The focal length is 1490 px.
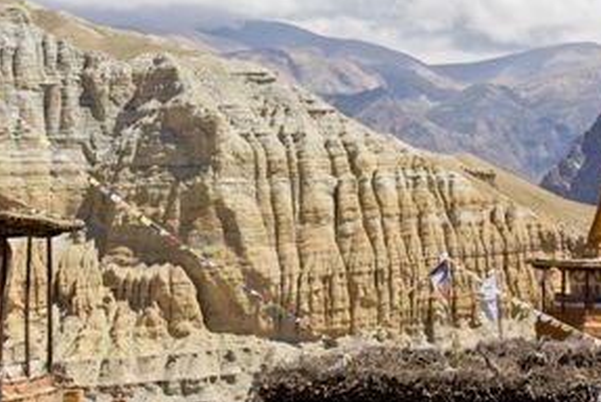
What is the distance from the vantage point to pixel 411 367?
2272 cm

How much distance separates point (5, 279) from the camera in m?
22.9

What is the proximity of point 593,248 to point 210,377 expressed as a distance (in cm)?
3450

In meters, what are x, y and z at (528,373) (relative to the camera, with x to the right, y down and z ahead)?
(3.35, 2.54, 22.01)

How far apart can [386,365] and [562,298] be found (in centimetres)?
2382

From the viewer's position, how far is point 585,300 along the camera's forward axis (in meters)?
44.6

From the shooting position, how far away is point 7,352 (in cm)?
2589

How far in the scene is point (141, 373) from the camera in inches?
3005

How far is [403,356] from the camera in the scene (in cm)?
2389

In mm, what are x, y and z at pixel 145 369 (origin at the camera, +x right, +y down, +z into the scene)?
(-8033, 8730, 77070)

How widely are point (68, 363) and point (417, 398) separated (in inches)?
2141

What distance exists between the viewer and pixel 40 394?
2233 centimetres

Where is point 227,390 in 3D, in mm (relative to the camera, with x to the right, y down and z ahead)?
(-3705, 9558, 75204)

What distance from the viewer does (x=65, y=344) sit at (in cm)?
7986

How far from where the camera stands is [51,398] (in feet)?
74.7
